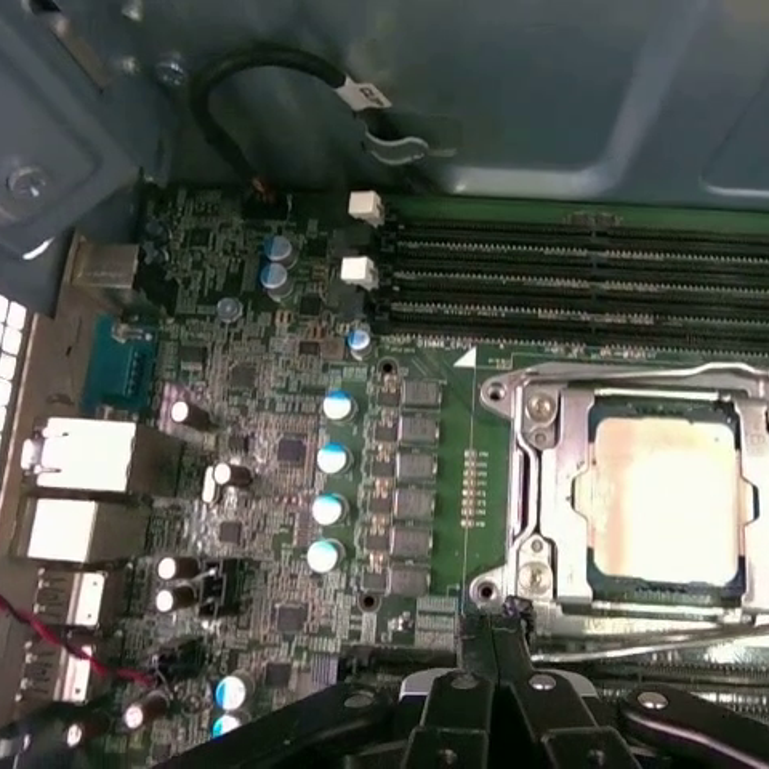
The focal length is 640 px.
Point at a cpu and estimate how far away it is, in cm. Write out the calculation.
Location: (665, 495)
Opposite edges: (571, 493), (739, 504)
Size in pixels = √((739 − 571)² + (504 − 493)²) = 168 px
Real size ≈ 4.6 cm
Distance = focal length × real size ÷ size in pixels = 640 × 4.6 ÷ 168 = 17.5 cm
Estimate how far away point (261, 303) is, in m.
0.20
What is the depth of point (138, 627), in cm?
17.4
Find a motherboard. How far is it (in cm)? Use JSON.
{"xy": [311, 402], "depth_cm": 18.8}
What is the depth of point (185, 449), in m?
0.18
